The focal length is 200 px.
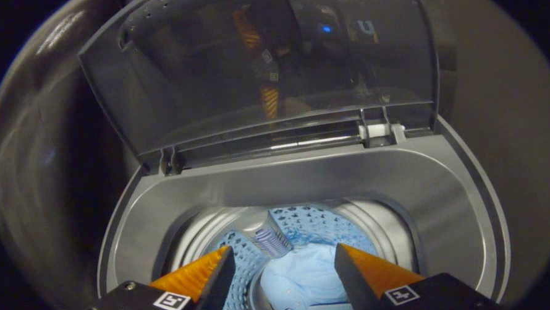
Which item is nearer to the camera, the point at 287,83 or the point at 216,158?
the point at 287,83

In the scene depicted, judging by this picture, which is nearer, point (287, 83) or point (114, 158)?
point (287, 83)

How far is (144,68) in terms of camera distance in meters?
0.147

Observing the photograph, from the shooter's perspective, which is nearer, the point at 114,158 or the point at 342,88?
the point at 342,88

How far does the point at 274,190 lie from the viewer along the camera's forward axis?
8.00 inches

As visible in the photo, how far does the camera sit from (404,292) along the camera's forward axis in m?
0.055

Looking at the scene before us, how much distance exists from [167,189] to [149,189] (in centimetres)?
2.4

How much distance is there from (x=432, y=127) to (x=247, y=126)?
0.620ft

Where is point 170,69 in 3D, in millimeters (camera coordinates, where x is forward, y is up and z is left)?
(151, 90, 95)

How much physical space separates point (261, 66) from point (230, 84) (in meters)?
0.033

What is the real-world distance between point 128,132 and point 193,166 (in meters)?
0.100

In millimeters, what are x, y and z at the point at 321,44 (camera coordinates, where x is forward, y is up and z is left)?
(134, 100, -34)

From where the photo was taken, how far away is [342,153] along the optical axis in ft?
0.563

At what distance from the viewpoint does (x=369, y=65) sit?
141mm

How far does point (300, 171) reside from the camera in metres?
0.186

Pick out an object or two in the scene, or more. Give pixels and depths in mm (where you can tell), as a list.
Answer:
- drum (247, 278)
- washer (318, 178): 189 mm
- shirt (309, 289)

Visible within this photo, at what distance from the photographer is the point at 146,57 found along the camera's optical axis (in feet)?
0.451

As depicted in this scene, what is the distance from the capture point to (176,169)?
21.6 centimetres
